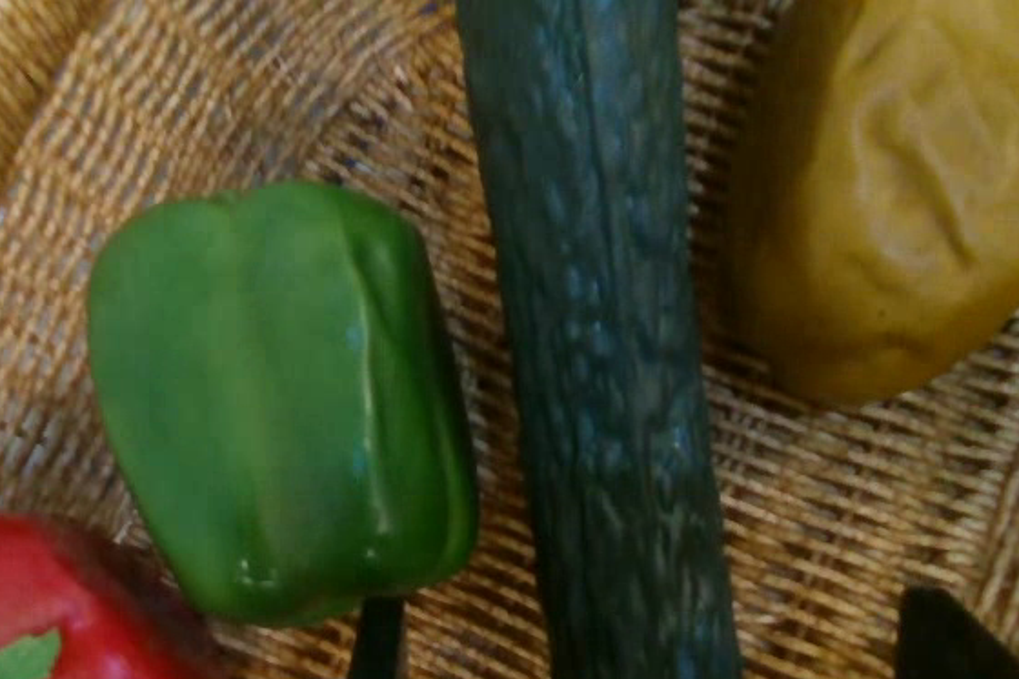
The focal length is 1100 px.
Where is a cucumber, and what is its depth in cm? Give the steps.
Position in the image: (606, 364)
Endpoints: (519, 406), (704, 388)
Size in the image = sqrt((704 - 519)**2 + (406 - 388)**2) = 186 px
Physical size ~ 3.3 cm
Depth = focal length * physical size / size in the image = 1100 * 3.3 / 186 = 19.5 cm
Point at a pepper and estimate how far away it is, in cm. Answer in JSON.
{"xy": [286, 392], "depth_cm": 19.9}
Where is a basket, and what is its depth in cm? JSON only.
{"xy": [4, 219], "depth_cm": 23.4}
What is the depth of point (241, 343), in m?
0.201
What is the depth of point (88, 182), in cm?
24.5
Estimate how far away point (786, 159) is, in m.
0.204
